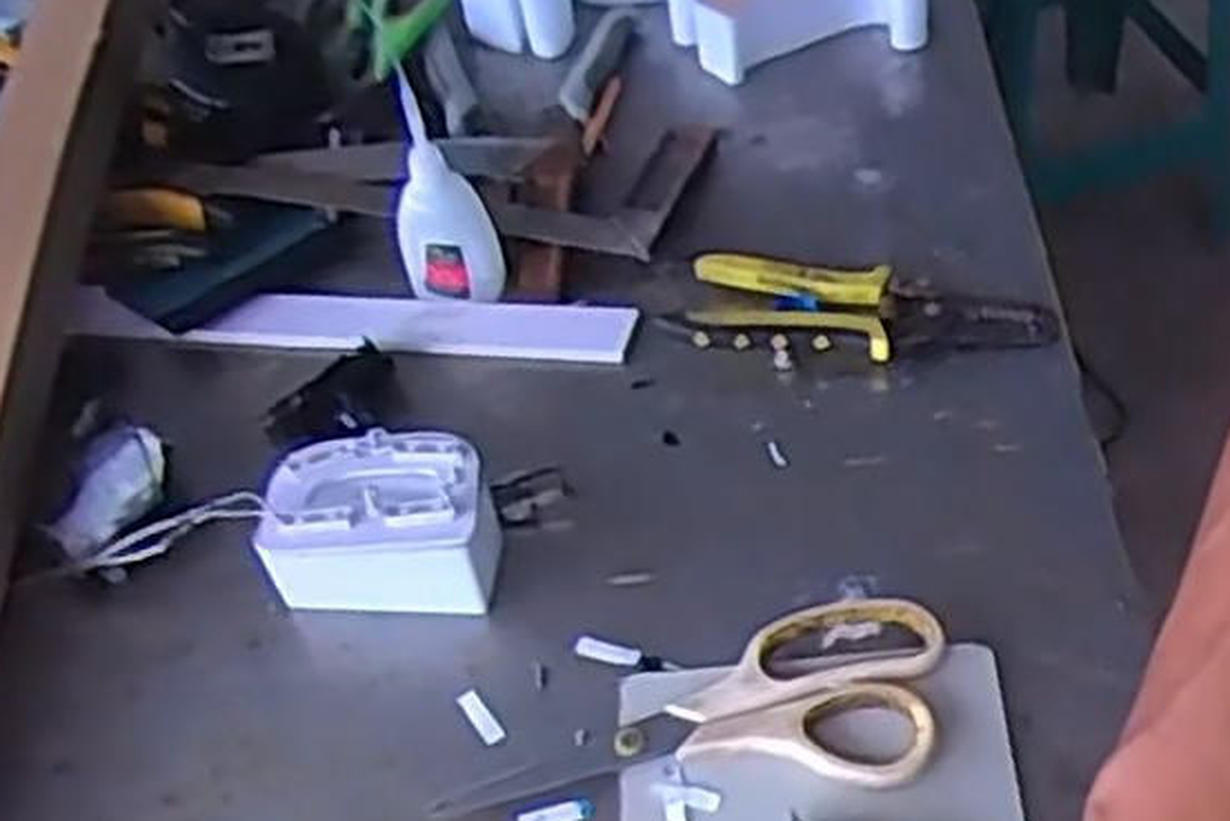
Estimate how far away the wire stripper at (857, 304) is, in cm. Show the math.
Edges: (662, 312), (1055, 342)
Real size ≈ 17.7 cm
Size in pixels = √((1055 - 662)² + (342 - 312)²) = 394 px
Focal length ≈ 1510 px
Depth = focal length · real size / size in pixels = 1510 · 17.7 / 394 = 67.8 cm
